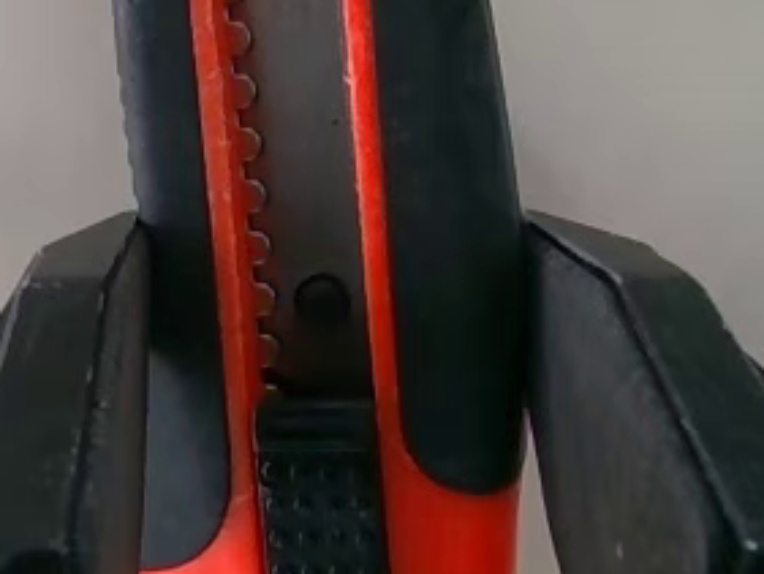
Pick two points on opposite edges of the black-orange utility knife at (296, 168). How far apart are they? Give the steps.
Actual span ≈ 3.1 cm
Endpoints: (134, 175), (509, 159)
Span in pixels = √((509 - 134)² + (175 - 159)²) = 375 px
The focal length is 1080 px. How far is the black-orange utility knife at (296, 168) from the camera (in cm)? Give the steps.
Distance = focal length × actual span / span in pixels = 1080 × 3.1 / 375 = 8.9 cm
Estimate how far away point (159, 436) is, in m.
0.092
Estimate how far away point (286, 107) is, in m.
0.090
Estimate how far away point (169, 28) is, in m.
0.092
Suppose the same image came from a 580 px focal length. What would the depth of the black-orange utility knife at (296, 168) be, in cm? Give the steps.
Distance = focal length × actual span / span in pixels = 580 × 3.1 / 375 = 4.8 cm
